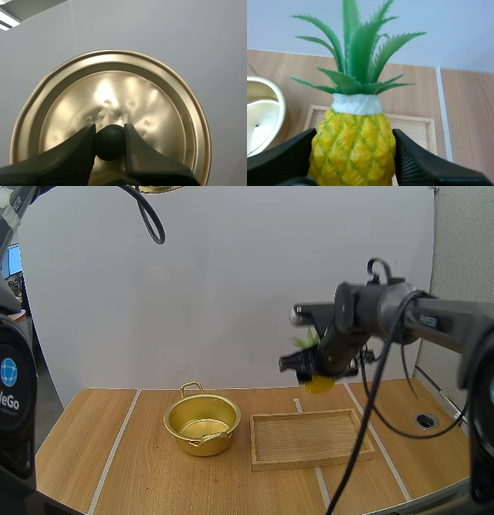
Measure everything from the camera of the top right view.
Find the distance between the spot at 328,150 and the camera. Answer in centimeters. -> about 8.4 cm
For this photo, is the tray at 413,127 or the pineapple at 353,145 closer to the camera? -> the pineapple
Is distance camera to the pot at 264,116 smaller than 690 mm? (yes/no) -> yes
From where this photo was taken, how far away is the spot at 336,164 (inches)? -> about 3.2 in
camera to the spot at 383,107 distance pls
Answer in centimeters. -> about 34.1 cm
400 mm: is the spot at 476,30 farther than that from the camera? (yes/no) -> no
